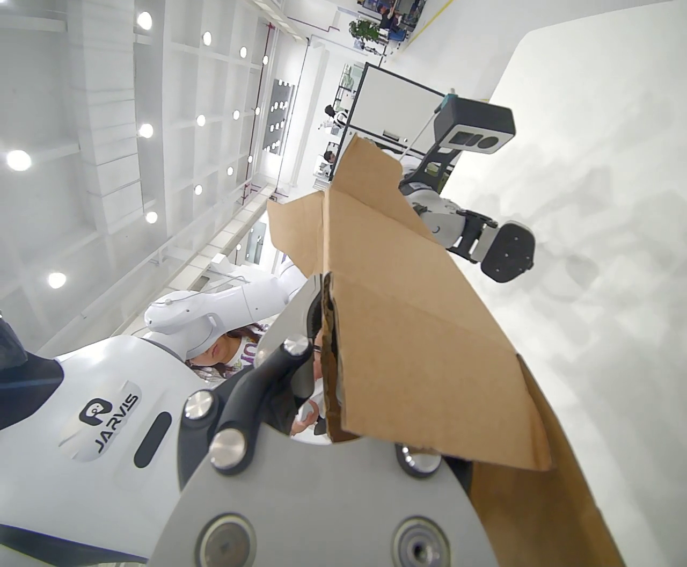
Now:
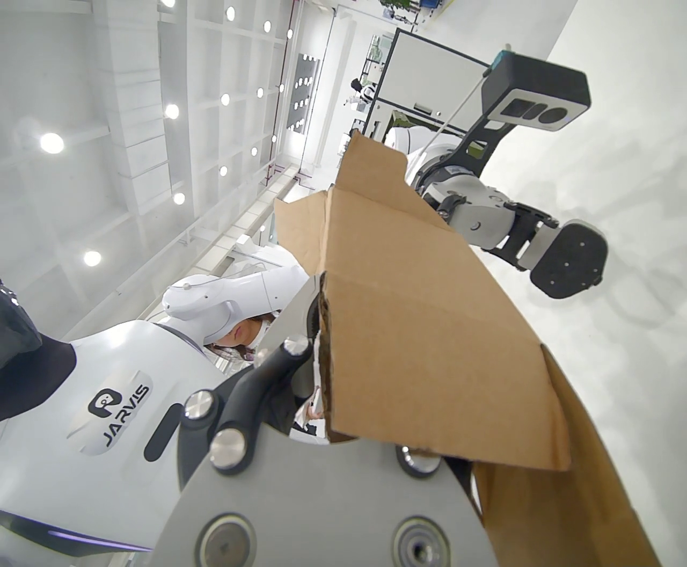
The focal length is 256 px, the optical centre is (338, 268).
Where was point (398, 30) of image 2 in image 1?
[367, 64]
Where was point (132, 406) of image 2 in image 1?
[122, 414]
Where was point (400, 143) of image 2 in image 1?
hidden
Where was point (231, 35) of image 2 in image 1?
[207, 58]
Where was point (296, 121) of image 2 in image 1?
[271, 143]
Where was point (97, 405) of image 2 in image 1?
[88, 413]
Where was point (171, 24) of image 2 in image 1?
[147, 46]
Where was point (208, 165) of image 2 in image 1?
[182, 184]
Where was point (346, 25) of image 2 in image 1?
[319, 54]
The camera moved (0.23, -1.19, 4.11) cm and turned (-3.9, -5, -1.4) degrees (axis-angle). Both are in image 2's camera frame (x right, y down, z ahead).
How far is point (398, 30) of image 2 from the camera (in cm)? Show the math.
In image 1: (367, 64)
Lens distortion: too large to triangulate
Estimated depth ~ 114.0 cm
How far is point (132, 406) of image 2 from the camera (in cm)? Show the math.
In image 1: (122, 414)
Lens distortion: too large to triangulate
Estimated depth ~ 28.7 cm
